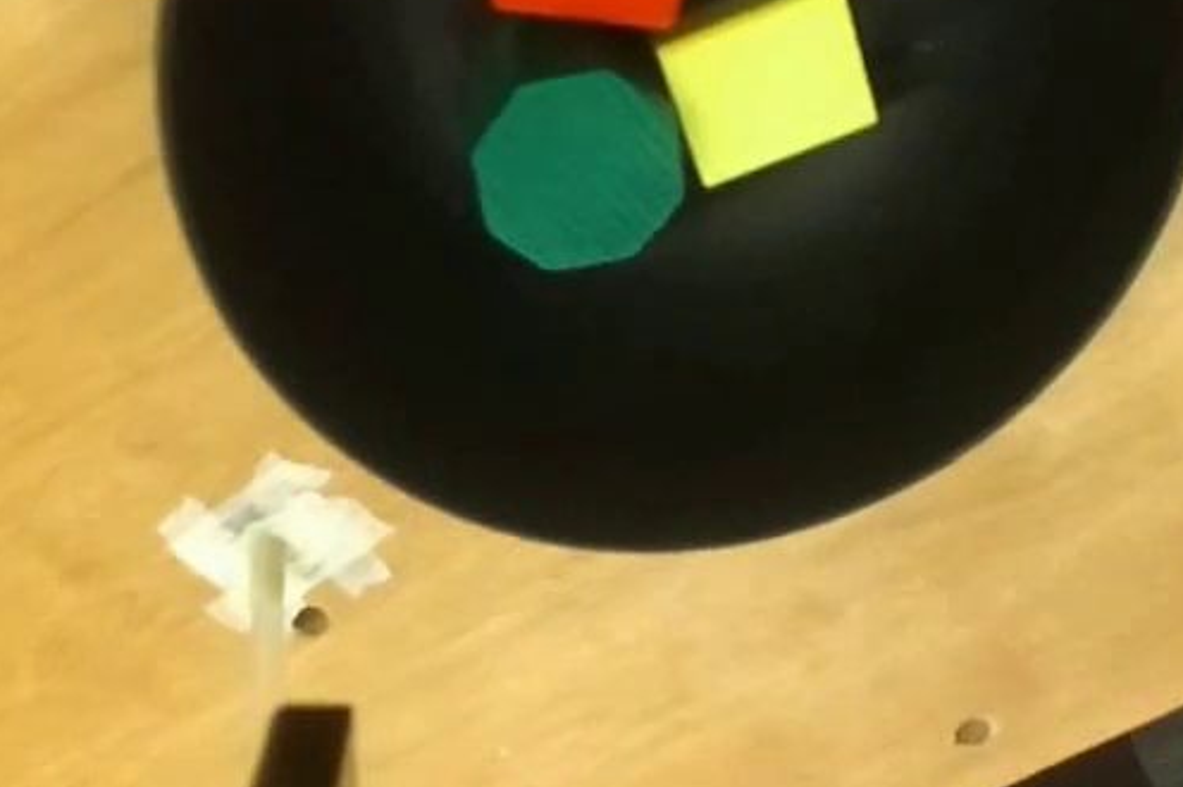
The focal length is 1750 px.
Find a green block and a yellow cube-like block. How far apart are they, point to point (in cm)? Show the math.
Green block: at (583, 141), depth: about 31.4 cm
Yellow cube-like block: at (762, 58), depth: about 31.5 cm
Gap across the image: about 3.6 cm
Depth gap = 31.5 - 31.4 = 0.1 cm
Straight-line distance = sqrt(gap across the image^2 + depth gap^2) = sqrt(3.6^2 + 0.1^2) = 3.6 cm
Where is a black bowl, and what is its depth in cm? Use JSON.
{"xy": [688, 397], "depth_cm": 35.4}
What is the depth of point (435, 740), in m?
0.45
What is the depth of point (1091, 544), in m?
0.42
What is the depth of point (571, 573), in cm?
42.1
